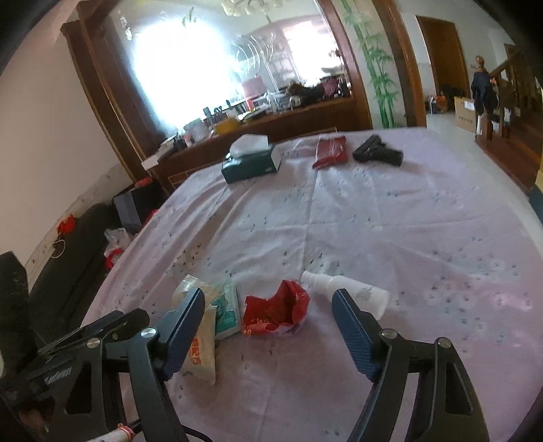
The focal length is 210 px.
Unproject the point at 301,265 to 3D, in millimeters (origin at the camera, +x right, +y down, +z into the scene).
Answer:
(43, 39, 260)

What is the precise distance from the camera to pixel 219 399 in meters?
0.158

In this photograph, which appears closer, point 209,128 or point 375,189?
point 375,189

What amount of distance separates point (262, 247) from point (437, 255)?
243mm

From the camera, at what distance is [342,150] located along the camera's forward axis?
427mm

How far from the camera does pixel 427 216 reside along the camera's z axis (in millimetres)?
227

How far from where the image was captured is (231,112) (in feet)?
2.748

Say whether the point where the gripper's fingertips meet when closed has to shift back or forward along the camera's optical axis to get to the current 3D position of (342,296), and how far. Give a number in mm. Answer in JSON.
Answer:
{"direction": "back", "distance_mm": 25}

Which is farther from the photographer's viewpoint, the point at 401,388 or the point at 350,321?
the point at 350,321

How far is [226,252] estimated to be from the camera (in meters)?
0.336

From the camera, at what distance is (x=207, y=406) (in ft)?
0.505

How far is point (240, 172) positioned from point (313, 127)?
15.71 inches

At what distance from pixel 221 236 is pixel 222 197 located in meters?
0.158

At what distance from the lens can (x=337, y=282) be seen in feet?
0.619

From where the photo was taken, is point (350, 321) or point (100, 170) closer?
point (350, 321)

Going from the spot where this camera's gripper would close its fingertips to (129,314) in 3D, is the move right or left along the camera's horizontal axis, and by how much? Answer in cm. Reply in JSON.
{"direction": "left", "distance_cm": 10.9}

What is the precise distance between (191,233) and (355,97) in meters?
0.730

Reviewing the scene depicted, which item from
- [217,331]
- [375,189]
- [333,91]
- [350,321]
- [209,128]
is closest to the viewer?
[350,321]

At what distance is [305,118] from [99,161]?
1412 millimetres

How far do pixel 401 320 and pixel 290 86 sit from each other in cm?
91.1

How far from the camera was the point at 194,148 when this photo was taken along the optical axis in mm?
895

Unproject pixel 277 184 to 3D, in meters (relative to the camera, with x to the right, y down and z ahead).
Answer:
(0.023, -0.109, 0.447)

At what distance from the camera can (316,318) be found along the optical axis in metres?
0.197

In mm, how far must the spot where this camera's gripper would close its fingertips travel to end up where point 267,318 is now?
84

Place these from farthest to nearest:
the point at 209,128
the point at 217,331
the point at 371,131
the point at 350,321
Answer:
the point at 209,128
the point at 371,131
the point at 217,331
the point at 350,321

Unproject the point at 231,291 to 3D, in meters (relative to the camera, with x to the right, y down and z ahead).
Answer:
(-0.043, 0.069, 0.245)

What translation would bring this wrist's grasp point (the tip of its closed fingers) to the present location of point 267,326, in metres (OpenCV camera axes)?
(-0.001, 0.052, 0.058)
